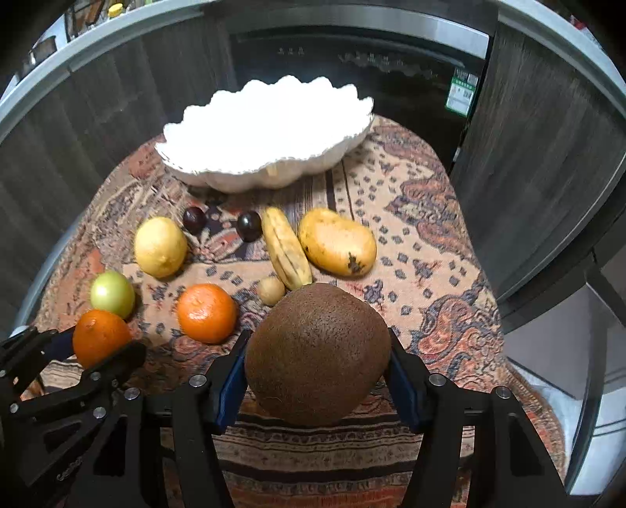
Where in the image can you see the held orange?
[99,336]

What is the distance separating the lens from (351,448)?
13.2 centimetres

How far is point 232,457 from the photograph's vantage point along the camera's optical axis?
0.413ft

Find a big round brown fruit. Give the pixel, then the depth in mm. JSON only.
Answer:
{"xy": [317, 356], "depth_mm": 79}

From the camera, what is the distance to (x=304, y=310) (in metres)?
0.088

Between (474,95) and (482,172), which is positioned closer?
(474,95)

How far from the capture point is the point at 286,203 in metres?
0.254

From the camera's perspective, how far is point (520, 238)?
0.412m

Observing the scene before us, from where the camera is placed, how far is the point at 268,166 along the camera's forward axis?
189mm

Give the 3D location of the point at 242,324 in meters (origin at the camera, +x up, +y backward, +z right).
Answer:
(-0.045, -0.186, -0.060)

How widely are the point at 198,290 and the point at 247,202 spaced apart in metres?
0.131

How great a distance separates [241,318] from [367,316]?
0.130 m

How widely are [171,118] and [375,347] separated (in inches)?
27.18

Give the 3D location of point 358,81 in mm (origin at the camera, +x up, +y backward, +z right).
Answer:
(379, -375, 85)

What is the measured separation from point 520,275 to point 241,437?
0.704m

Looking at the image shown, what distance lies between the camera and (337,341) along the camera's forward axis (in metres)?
0.081

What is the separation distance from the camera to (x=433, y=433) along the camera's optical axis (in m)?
0.048

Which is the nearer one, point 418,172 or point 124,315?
point 124,315

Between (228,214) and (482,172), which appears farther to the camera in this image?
(482,172)
